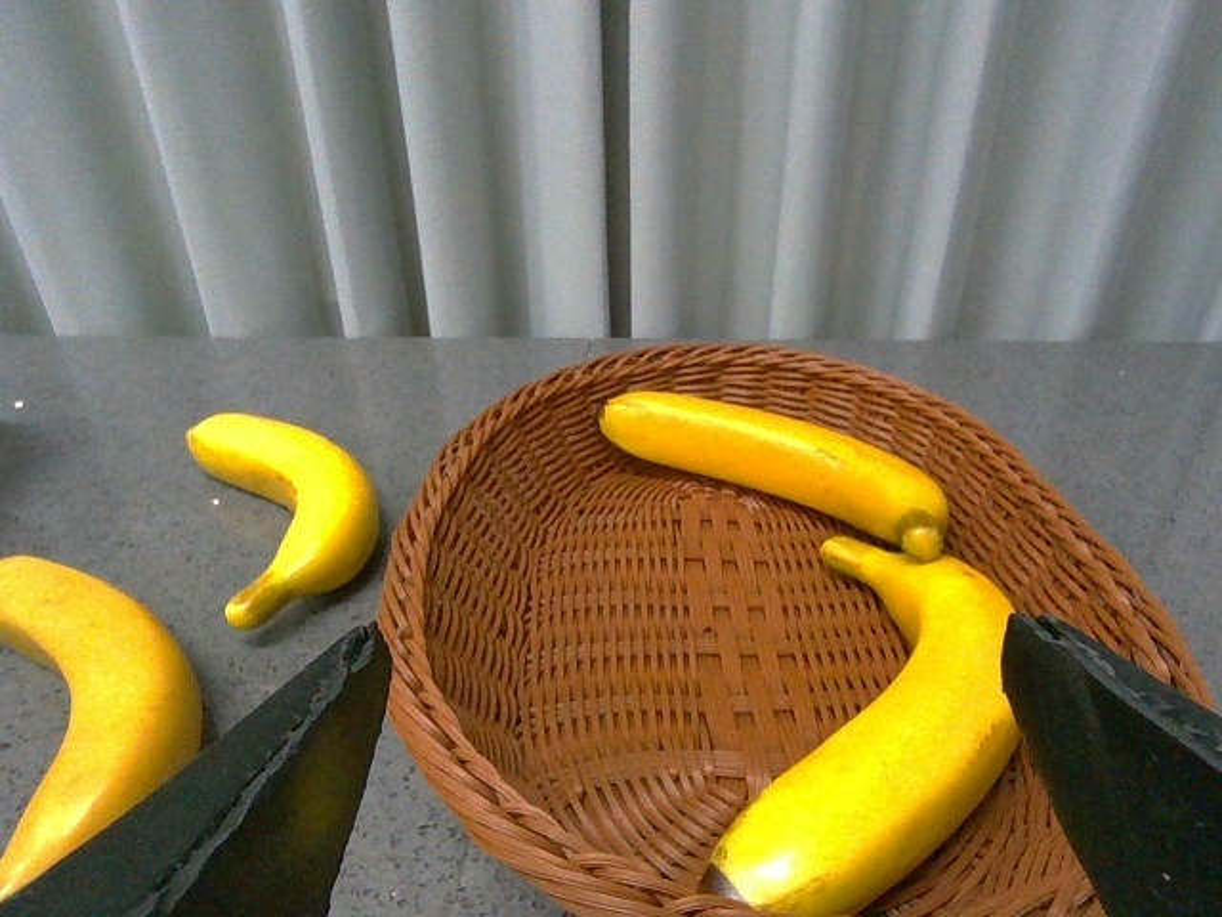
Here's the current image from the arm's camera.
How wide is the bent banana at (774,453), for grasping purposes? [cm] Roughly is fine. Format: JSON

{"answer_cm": 4}

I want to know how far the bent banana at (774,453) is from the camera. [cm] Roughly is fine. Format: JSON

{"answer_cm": 37}

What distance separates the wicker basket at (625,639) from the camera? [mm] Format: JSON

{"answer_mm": 311}

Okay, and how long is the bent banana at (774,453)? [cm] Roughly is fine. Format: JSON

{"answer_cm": 17}

